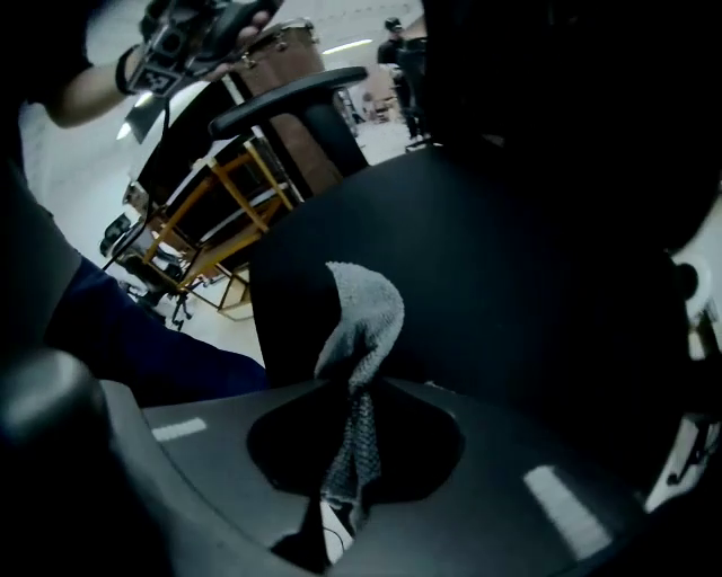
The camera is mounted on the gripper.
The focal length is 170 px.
The picture puts the spot at (x=229, y=167) at a depth of 15.1 in.
The distance between the lens and the spot at (x=343, y=136) is 9.0 in.
Along the camera's viewing axis, the spot at (x=364, y=328) is 4.3 in out.
The estimated depth of the spot at (x=399, y=178) from the camera is 9.3 in.
Between the spot at (x=304, y=246) and the spot at (x=306, y=171), the one lying at greater depth is the spot at (x=306, y=171).
The distance between the lens and the spot at (x=346, y=143) is 9.4 in.
